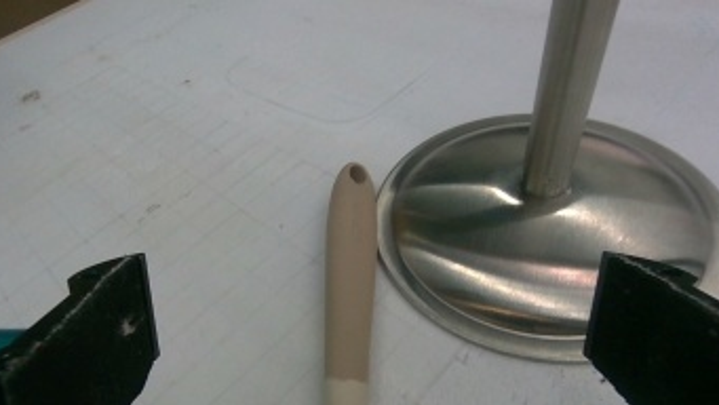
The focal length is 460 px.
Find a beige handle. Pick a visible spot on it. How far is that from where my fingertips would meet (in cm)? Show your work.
Where the fingertips would meet: at (356, 279), depth ≈ 11.2 cm
Beige handle: at (348, 220), depth ≈ 20.5 cm
Forward = object depth - fingertip depth = 20.5 - 11.2 = 9.3 cm
Right of the fingertips ≈ 0.4 cm
Down from the fingertips ≈ -2.1 cm
Distance = sqrt(forward^2 + right^2 + down^2) = sqrt(9.3^2 + 0.4^2 + (-2.1)^2) = 9.5 cm
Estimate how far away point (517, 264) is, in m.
0.185
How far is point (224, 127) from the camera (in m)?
0.306
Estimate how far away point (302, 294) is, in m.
0.204
